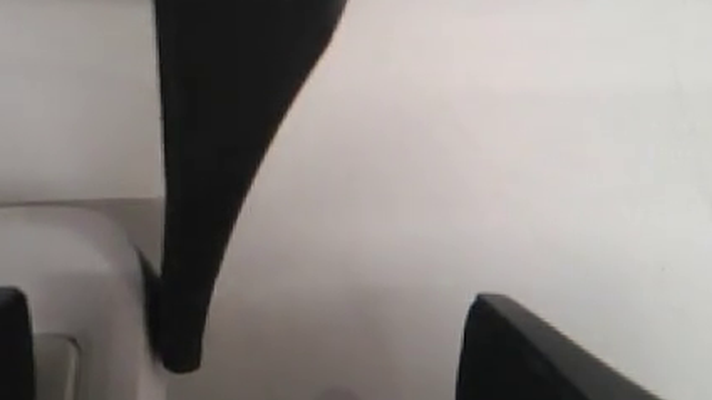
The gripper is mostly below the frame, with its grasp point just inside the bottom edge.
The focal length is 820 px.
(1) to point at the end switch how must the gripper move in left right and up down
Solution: Left 0.029 m; down 0.006 m
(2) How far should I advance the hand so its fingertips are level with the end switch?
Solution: 0.007 m
